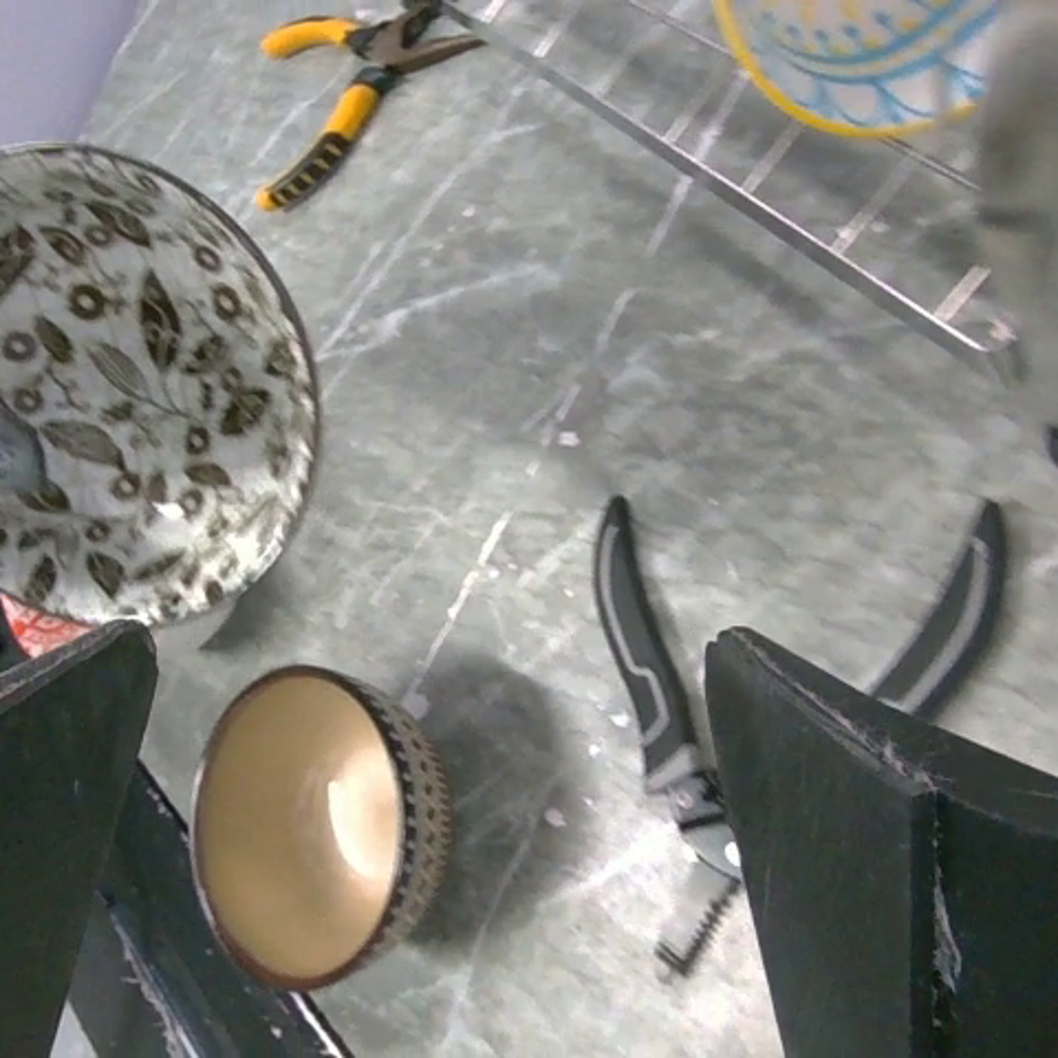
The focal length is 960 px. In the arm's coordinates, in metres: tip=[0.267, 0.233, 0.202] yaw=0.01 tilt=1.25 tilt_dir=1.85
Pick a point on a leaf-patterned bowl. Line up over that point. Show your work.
Leaf-patterned bowl: at (69, 274)
Going straight down, the gripper lands at: (836, 722)
Error right in the picture ≈ -0.109 m
Error up in the picture ≈ 0.101 m
Picture right, in the arm's axes = (cos(yaw), sin(yaw)) = (cos(0.01), sin(0.01)) = (1.000, 0.010)
Picture up, in the arm's axes = (-sin(yaw), cos(yaw)) = (-0.010, 1.000)
Move = error right * picture right + error up * picture up = -0.109 * (1.000, 0.010) + 0.101 * (-0.010, 1.000) = (-0.110, 0.100) m
Goal = tip + move = (0.267, 0.233) + (-0.110, 0.100) = (0.157, 0.333) m
Distance to move = sqrt((-0.110)^2 + 0.100^2) = 0.149 m
Lined up to begin with (within 0.02 m)? 0.149 >= 0.02, so no
